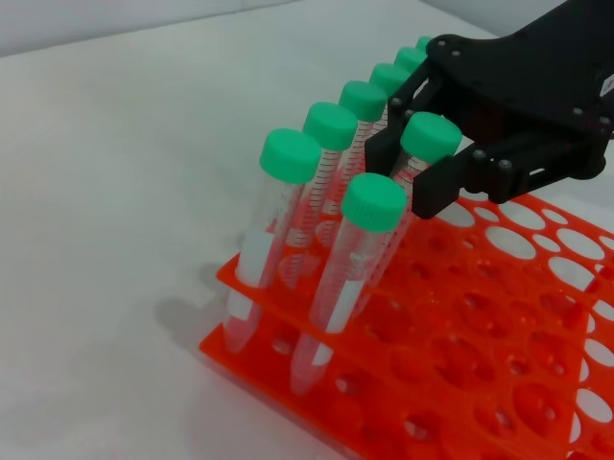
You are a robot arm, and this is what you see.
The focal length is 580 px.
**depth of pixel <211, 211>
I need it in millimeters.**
About 355 mm.

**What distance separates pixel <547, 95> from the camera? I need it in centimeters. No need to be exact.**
Roughly 23 cm from the viewpoint.

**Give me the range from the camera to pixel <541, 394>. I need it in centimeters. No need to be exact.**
25 cm, roughly.

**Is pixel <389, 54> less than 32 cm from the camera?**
no

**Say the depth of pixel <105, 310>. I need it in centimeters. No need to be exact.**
I'd say 27 cm.

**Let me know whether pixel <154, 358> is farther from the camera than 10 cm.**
yes

